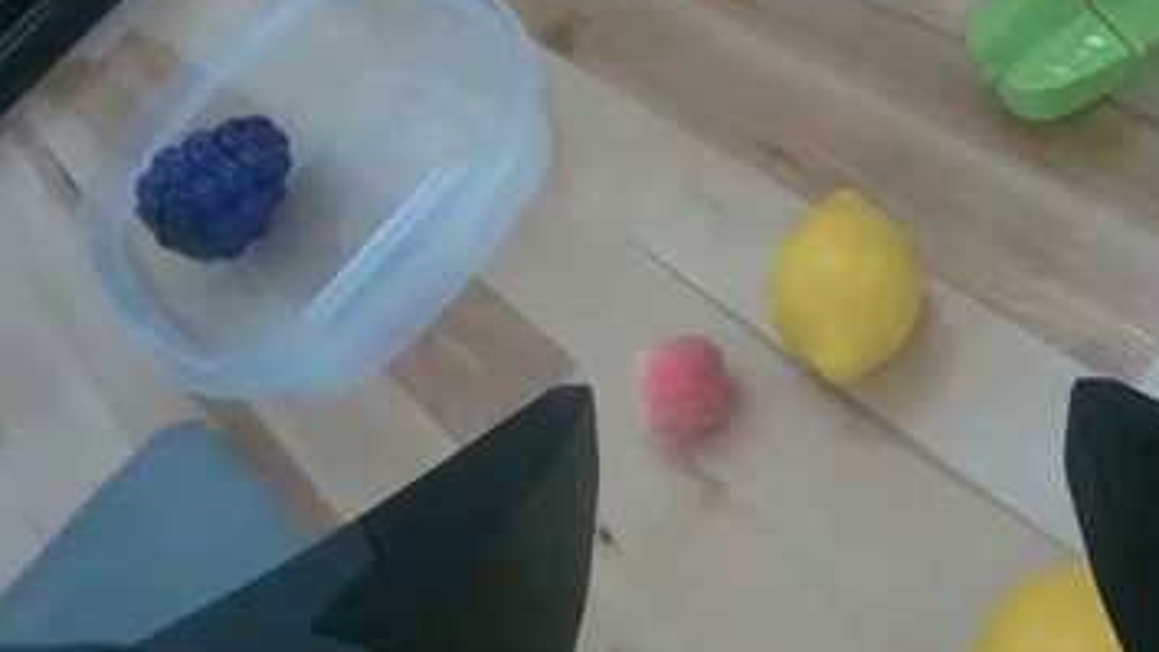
Q: Splitting the image down the middle, would the right piece hold less or more of the purple berry than the left piece?
A: less
Q: If the yellow lemon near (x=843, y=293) were nudged slightly to the right from the camera's view, would the yellow lemon and the purple berry end up further apart or closer together?
A: further apart
Q: If the yellow lemon had to be moved to sit on the centre marker, should it go right or left?
A: left
Q: Cutting away the image from the top down, is the purple berry gone before the yellow lemon?
A: yes
